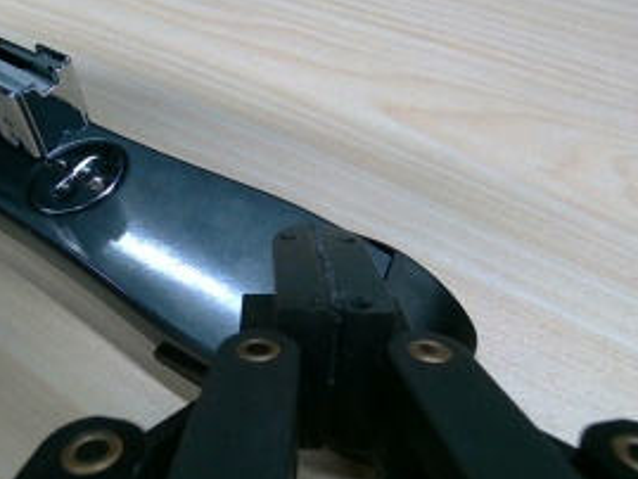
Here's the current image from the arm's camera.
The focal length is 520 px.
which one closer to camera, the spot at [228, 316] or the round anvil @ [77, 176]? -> The spot at [228, 316] is in front.
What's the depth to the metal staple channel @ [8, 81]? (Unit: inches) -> Estimated at 4.4 inches.
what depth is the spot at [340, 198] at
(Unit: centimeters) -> 15.4 centimeters from the camera.
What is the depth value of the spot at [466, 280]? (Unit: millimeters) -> Roughly 139 millimeters.
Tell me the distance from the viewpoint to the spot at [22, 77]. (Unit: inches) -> The depth is 4.5 inches.
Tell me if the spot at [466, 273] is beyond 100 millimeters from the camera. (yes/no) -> yes
